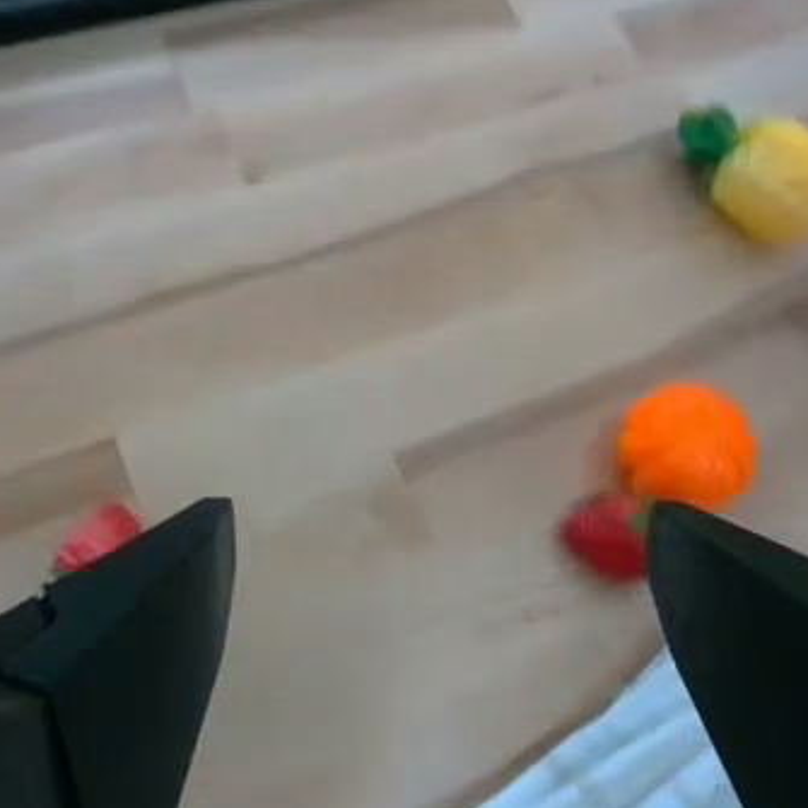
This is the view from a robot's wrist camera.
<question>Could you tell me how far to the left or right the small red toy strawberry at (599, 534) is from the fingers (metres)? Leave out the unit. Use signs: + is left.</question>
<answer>-0.074</answer>
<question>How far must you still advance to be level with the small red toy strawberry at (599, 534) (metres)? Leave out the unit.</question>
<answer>0.162</answer>
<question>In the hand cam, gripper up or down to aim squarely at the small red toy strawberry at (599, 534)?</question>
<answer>down</answer>
